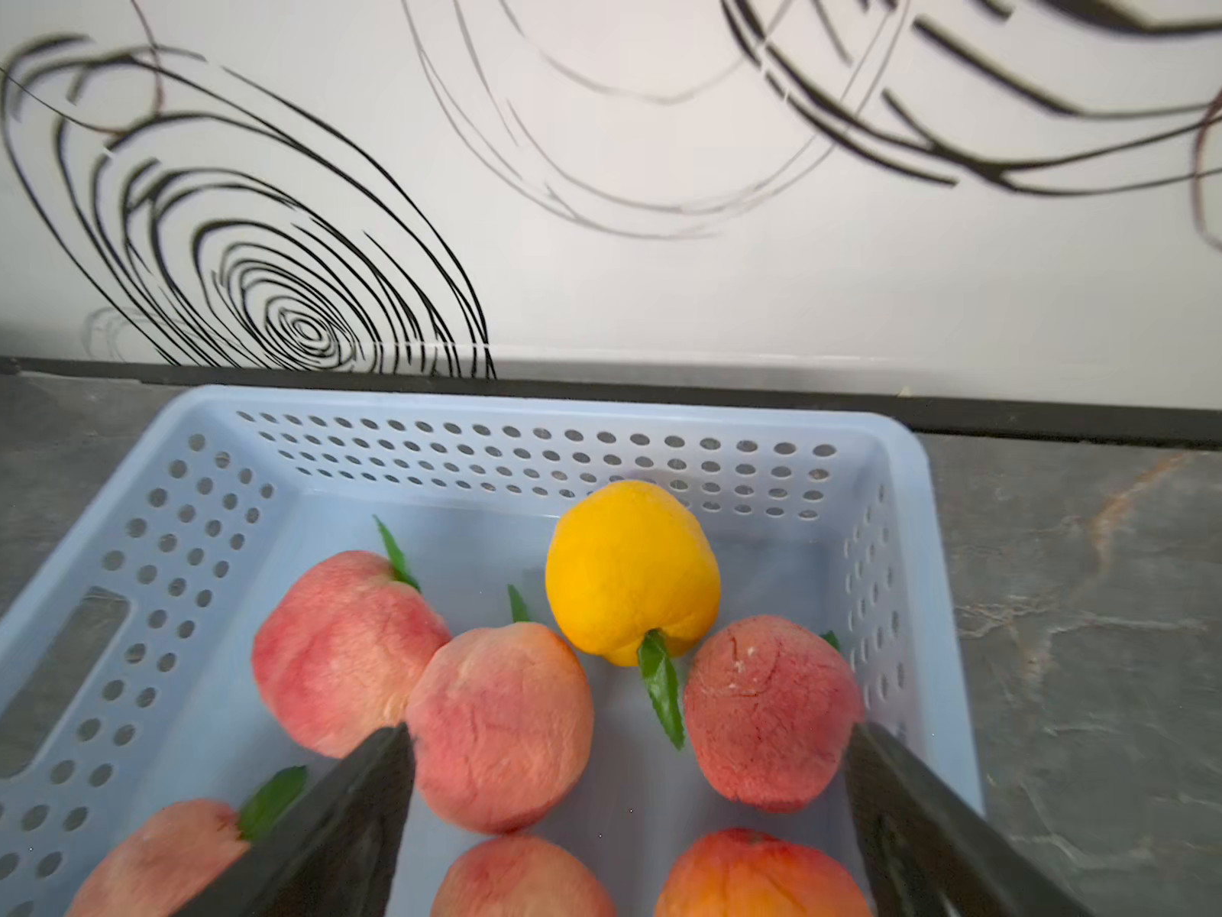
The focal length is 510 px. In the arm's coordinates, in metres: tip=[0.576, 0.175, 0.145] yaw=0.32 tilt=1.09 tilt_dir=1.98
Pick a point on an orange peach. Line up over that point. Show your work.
Orange peach: at (738, 873)
Spot straight below the gripper: (689, 801)
Offset right in the image ~ 0.017 m
Offset up in the image ~ -0.021 m
Image right, in the arm's axes = (cos(yaw), sin(yaw)) = (cos(0.32), sin(0.32)) = (0.949, 0.315)
Image up, in the arm's axes = (-sin(yaw), cos(yaw)) = (-0.315, 0.949)
Move = offset right * image right + offset up * image up = 0.017 * (0.949, 0.315) + (-0.021) * (-0.315, 0.949) = (0.023, -0.015) m
Goal = tip + move = (0.576, 0.175) + (0.023, -0.015) = (0.599, 0.160) m
Distance to move = sqrt(0.023**2 + (-0.015)**2) = 0.027 m
Lined up to begin with (within 0.02 m)? 0.027 >= 0.02, so no
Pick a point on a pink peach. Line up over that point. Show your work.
Pink peach: at (774, 704)
Spot straight below the gripper: (689, 801)
Offset right in the image ~ 0.033 m
Offset up in the image ~ 0.021 m
Image right, in the arm's axes = (cos(yaw), sin(yaw)) = (cos(0.32), sin(0.32)) = (0.949, 0.315)
Image up, in the arm's axes = (-sin(yaw), cos(yaw)) = (-0.315, 0.949)
Move = offset right * image right + offset up * image up = 0.033 * (0.949, 0.315) + 0.021 * (-0.315, 0.949) = (0.025, 0.030) m
Goal = tip + move = (0.576, 0.175) + (0.025, 0.030) = (0.601, 0.205) m
Distance to move = sqrt(0.025**2 + 0.030**2) = 0.039 m
Lined up to begin with (within 0.02 m)? 0.039 >= 0.02, so no
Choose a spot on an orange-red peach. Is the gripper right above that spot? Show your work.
Orange-red peach: at (351, 635)
Spot straight below the gripper: (689, 801)
Offset right in the image ~ -0.120 m
Offset up in the image ~ 0.046 m
Image right, in the arm's axes = (cos(yaw), sin(yaw)) = (cos(0.32), sin(0.32)) = (0.949, 0.315)
Image up, in the arm's axes = (-sin(yaw), cos(yaw)) = (-0.315, 0.949)
Move = offset right * image right + offset up * image up = -0.120 * (0.949, 0.315) + 0.046 * (-0.315, 0.949) = (-0.128, 0.006) m
Goal = tip + move = (0.576, 0.175) + (-0.128, 0.006) = (0.448, 0.181) m
Distance to move = sqrt((-0.128)**2 + 0.006**2) = 0.128 m
Lined up (within 0.02 m)? 0.128 >= 0.02, so no
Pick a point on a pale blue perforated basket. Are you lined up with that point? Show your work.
Pale blue perforated basket: at (250, 485)
Spot straight below the gripper: (689, 801)
Offset right in the image ~ -0.233 m
Offset up in the image ~ 0.137 m
Image right, in the arm's axes = (cos(yaw), sin(yaw)) = (cos(0.32), sin(0.32)) = (0.949, 0.315)
Image up, in the arm's axes = (-sin(yaw), cos(yaw)) = (-0.315, 0.949)
Move = offset right * image right + offset up * image up = -0.233 * (0.949, 0.315) + 0.137 * (-0.315, 0.949) = (-0.264, 0.057) m
Goal = tip + move = (0.576, 0.175) + (-0.264, 0.057) = (0.312, 0.232) m
Distance to move = sqrt((-0.264)**2 + 0.057**2) = 0.270 m
Lined up (within 0.02 m)? 0.270 >= 0.02, so no
